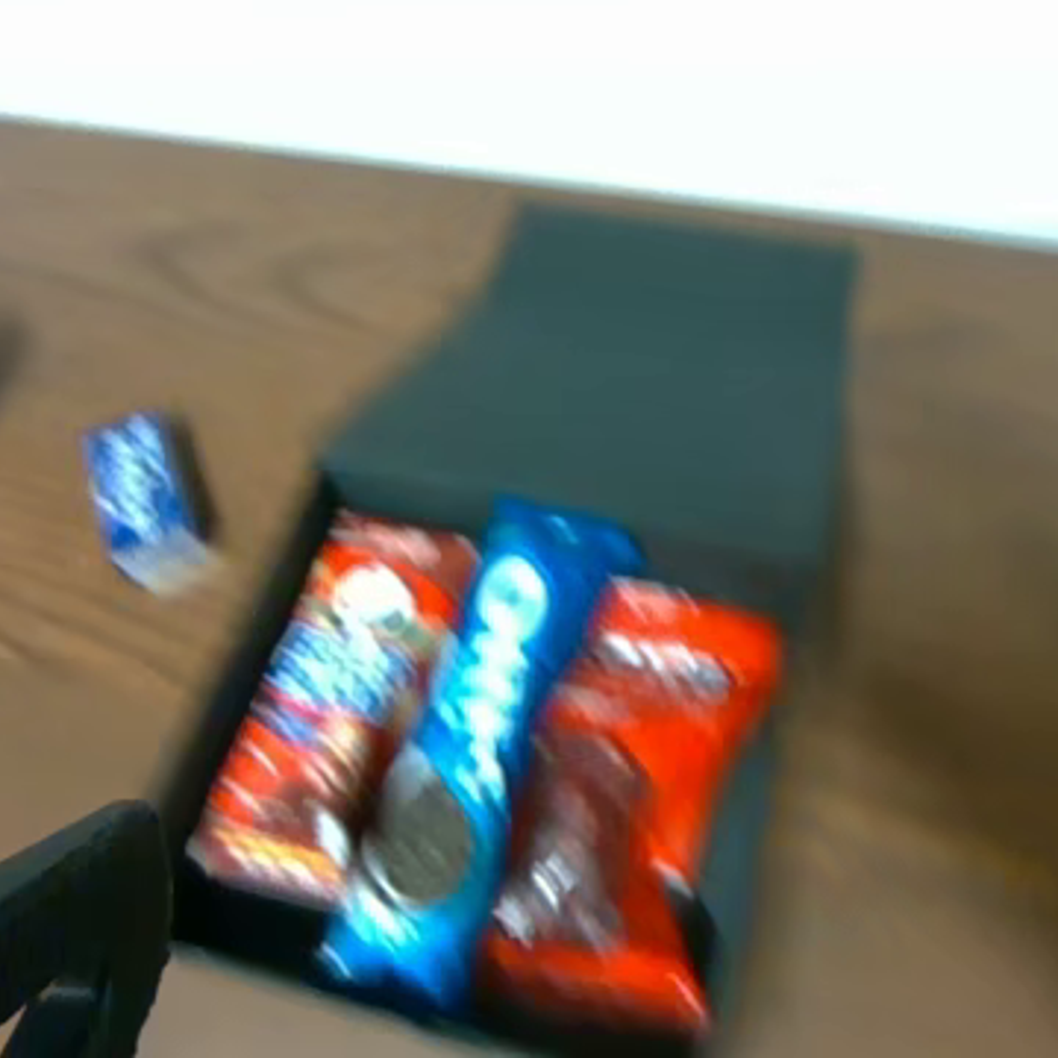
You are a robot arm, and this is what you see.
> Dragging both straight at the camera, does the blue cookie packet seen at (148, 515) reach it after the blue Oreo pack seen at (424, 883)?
yes
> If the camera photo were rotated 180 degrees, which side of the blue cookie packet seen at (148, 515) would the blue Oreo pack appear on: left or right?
left
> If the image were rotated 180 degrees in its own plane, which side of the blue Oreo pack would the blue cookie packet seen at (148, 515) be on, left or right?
right
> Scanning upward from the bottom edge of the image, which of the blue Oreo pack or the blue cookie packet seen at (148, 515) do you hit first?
the blue Oreo pack
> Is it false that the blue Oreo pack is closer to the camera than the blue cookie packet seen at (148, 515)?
no
